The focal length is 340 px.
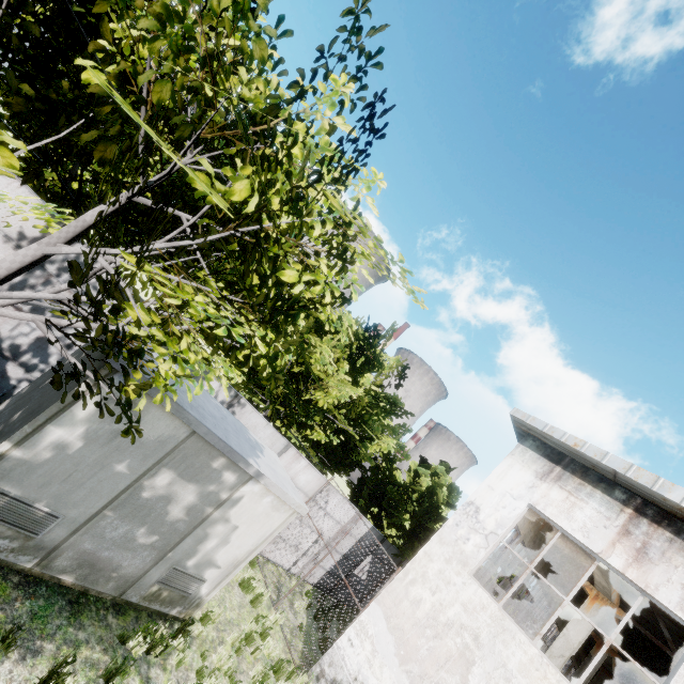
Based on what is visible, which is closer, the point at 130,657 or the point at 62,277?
the point at 130,657

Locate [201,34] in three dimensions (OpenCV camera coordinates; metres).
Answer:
(-1.49, -3.25, 3.62)

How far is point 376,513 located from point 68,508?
51.5ft

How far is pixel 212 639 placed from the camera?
309 inches

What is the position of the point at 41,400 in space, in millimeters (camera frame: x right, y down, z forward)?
(-4660, 902, 5297)

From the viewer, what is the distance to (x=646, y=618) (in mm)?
14609

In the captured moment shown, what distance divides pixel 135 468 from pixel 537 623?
2451cm

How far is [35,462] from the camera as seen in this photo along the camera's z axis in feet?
16.4

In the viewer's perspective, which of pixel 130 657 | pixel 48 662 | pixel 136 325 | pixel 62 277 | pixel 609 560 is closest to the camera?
pixel 136 325

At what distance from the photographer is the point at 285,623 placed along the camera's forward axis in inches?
439

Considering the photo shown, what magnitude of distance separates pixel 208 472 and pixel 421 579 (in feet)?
23.5

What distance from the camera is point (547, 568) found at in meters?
16.6

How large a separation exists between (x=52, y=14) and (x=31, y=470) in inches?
238

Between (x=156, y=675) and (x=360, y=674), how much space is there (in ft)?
17.7

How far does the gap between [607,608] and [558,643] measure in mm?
1888

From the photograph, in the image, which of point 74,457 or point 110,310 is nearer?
point 110,310

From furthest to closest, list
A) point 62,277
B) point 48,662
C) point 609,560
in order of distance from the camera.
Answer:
point 609,560 → point 62,277 → point 48,662

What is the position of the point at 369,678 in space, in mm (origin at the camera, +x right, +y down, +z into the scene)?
(697, 8592, 8742)

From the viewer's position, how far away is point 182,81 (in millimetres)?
2492

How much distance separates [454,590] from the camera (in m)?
9.20

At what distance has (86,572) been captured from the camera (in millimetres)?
5961

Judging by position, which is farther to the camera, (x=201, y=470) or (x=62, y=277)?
(x=62, y=277)

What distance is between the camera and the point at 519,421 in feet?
36.8
